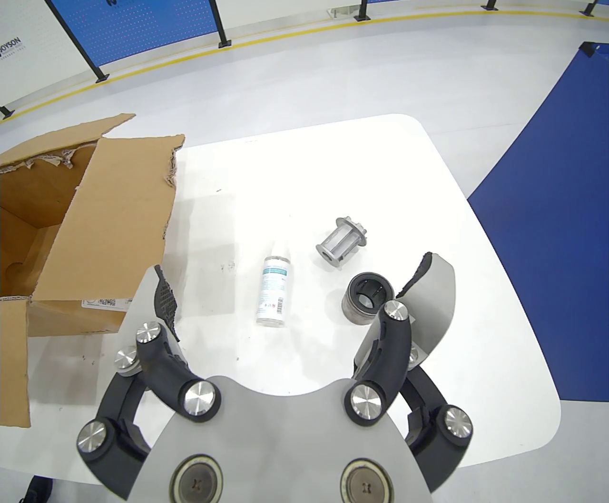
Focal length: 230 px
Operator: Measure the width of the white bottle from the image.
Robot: 4.3 cm
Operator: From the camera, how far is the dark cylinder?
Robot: 28.2 cm
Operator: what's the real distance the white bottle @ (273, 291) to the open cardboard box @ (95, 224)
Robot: 21.6 cm
